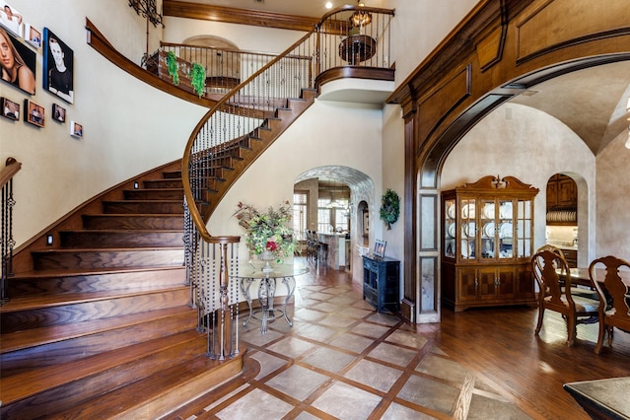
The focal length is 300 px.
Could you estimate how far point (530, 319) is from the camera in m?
4.27

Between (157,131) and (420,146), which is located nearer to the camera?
(420,146)

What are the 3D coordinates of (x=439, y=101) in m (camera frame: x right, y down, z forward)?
(1.51, -1.32, 3.61)

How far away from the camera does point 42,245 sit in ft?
10.0

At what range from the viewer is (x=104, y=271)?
2.76 m

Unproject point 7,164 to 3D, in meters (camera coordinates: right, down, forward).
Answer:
(-2.67, -0.40, 2.60)

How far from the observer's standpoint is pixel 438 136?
3638mm

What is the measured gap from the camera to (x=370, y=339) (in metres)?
3.60

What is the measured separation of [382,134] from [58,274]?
4.95 metres

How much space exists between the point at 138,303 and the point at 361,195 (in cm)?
499

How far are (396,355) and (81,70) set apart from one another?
501 cm

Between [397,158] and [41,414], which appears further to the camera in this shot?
[397,158]

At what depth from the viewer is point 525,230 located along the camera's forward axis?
16.2 feet

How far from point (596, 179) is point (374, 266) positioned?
450cm

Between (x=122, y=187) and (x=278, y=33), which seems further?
(x=278, y=33)

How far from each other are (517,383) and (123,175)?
5.38 meters

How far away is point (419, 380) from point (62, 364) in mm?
2801

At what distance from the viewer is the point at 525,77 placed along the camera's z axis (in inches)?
93.4

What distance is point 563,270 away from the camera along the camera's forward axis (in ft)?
11.6

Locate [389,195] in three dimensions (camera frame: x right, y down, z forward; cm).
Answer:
(124, -24, 492)

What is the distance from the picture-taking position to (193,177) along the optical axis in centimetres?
435

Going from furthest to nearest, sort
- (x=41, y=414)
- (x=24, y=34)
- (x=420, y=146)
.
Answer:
(x=420, y=146) → (x=24, y=34) → (x=41, y=414)

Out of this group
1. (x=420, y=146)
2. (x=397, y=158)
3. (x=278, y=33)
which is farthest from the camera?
(x=278, y=33)
